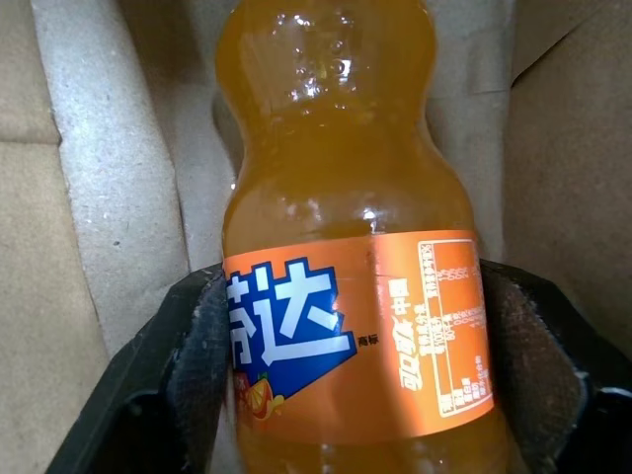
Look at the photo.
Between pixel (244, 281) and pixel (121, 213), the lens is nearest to pixel (244, 281).
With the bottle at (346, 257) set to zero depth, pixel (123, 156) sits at 0.032 meters.
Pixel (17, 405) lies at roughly 0.082 meters from the camera.
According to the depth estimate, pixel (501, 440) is 0.076 meters from the camera.
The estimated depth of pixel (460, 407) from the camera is 0.070 meters.
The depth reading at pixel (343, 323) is 0.070 meters.
